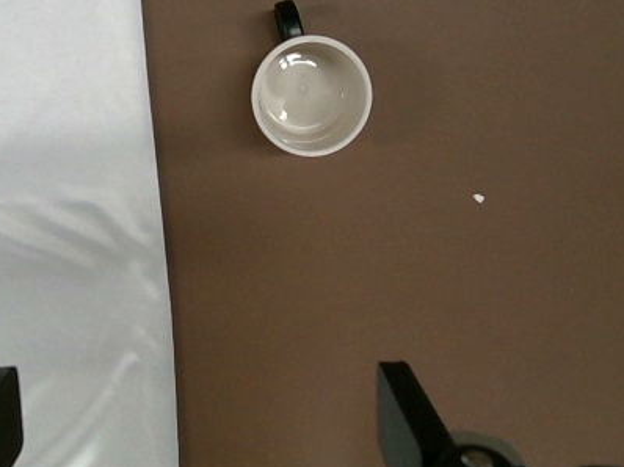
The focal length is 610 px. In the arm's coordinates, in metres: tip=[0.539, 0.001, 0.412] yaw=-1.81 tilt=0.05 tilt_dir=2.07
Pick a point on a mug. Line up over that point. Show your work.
Mug: pixel (311, 91)
Going straight down, the gripper lands at: (241, 150)
Error right in the image: about 0.065 m
Error up in the image: about 0.056 m
Image right, in the arm's axes = (cos(yaw), sin(yaw)) = (cos(-1.81), sin(-1.81)) = (-0.237, -0.972)
Image up, in the arm's axes = (-sin(yaw), cos(yaw)) = (0.972, -0.237)
Move = error right * image right + error up * image up = 0.065 * (-0.237, -0.972) + 0.056 * (0.972, -0.237) = (0.039, -0.076) m
Target = tip + move = (0.539, 0.001) + (0.039, -0.076) = (0.578, -0.075) m
Distance to move = sqrt(0.039^2 + (-0.076)^2) = 0.085 m
Already lined up (within 0.02 m)? 0.085 >= 0.02, so no
